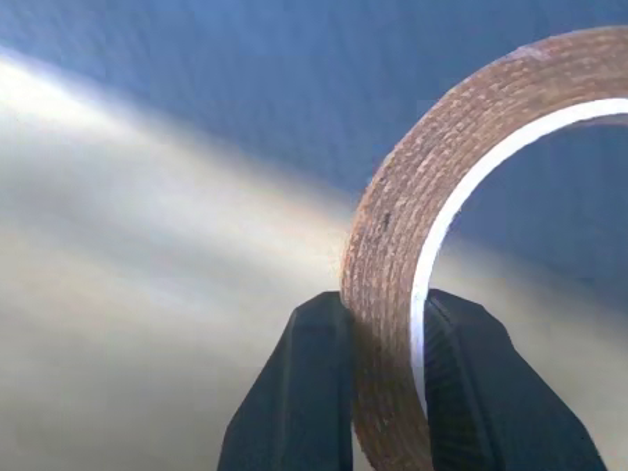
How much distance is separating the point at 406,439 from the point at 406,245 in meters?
0.032

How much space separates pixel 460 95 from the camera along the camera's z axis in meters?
0.098

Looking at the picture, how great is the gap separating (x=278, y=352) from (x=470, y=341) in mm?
28

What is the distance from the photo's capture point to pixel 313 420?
0.064m

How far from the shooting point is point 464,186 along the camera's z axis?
96 millimetres

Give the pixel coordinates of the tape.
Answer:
[549,271]

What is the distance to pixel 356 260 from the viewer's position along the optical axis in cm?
9.5

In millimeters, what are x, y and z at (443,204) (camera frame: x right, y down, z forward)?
(23, -5, 96)

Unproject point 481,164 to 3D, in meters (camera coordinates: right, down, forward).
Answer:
(0.029, -0.012, 0.096)

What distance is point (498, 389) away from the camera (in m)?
0.068

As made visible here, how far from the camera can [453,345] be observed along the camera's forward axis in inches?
3.05

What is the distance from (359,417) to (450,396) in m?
0.022

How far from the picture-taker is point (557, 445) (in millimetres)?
62

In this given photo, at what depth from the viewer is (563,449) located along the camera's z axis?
0.061 meters

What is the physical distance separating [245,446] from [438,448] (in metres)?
0.029
